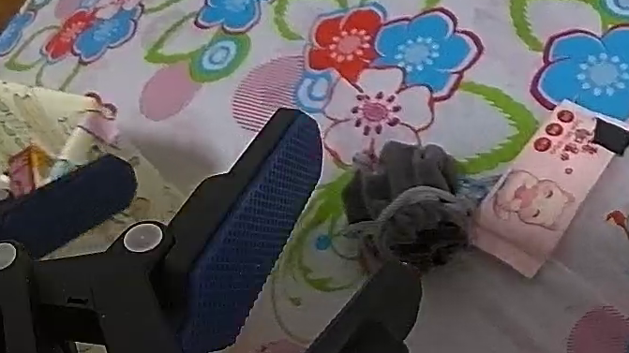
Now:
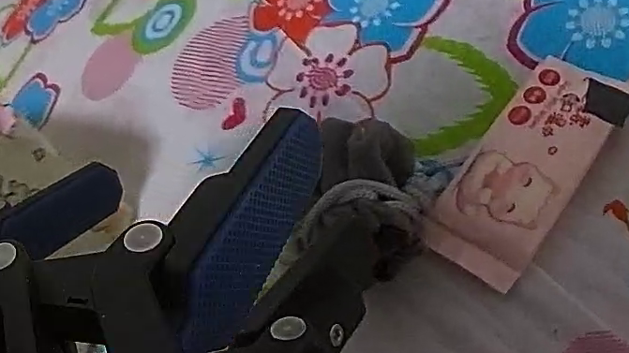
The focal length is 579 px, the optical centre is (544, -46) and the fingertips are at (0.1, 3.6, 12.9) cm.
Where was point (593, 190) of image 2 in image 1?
[599, 203]
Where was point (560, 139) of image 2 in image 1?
[574, 163]
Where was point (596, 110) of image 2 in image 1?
[602, 142]
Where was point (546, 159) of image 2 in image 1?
[564, 178]
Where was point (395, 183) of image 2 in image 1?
[449, 190]
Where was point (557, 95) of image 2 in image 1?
[571, 129]
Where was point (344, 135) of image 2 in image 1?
[407, 154]
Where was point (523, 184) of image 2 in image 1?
[546, 196]
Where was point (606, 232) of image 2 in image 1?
[608, 234]
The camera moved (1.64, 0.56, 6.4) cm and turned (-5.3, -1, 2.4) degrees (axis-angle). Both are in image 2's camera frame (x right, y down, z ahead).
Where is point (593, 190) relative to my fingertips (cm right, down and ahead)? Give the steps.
In image 1: (599, 203)
Lens distortion: too large to triangulate
Depth ≈ 19.6 cm
Right of the camera ≈ 1.8 cm
Down from the camera ≈ 8.5 cm
From the fingertips = (right, down, depth) − fingertips = (1.8, 8.5, 19.6) − (0.1, 3.6, 12.9) = (1.7, 4.9, 6.7) cm
Between the fingers? no
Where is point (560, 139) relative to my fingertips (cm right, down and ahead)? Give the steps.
In image 1: (574, 163)
Lens distortion: too large to triangulate
Depth ≈ 20.2 cm
Right of the camera ≈ 0.6 cm
Down from the camera ≈ 6.7 cm
From the fingertips = (right, down, depth) − fingertips = (0.6, 6.7, 20.2) − (0.1, 3.6, 12.9) = (0.5, 3.1, 7.3) cm
Between the fingers? no
